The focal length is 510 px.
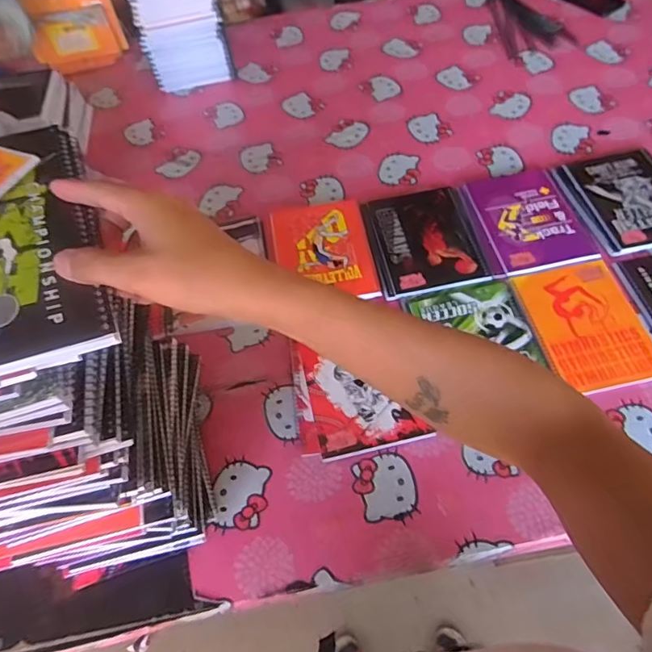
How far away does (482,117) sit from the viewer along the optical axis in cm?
97.1

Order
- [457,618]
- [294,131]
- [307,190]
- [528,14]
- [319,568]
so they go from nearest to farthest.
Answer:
[319,568] → [307,190] → [294,131] → [528,14] → [457,618]

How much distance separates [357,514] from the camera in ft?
1.969

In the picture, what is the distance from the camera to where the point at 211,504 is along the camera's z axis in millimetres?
620

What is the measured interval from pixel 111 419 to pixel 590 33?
1.224 m

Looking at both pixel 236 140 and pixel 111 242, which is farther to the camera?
pixel 236 140

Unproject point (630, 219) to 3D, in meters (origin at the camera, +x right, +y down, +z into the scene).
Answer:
(0.488, -0.171, 0.798)

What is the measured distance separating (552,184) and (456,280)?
27.1 cm

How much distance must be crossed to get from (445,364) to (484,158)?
2.321 ft

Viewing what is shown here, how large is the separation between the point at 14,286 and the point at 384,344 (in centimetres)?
22.4

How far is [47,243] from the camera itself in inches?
12.86

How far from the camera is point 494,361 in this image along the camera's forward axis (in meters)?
0.323

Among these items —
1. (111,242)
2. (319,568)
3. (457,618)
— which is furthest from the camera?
(457,618)

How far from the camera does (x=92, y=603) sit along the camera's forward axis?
22.95 inches

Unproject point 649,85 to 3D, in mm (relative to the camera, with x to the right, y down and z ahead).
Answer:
(635, -471, 981)

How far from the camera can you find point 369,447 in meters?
0.637

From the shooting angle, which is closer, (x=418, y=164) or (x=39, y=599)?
(x=39, y=599)

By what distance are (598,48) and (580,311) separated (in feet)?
2.222

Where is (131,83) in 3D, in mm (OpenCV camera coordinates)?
(-429, -535, 1136)

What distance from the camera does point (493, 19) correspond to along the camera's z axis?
115.9 centimetres

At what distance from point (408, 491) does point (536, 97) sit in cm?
81.4

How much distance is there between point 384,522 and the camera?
594 millimetres

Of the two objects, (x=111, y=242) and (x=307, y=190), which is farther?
(x=307, y=190)
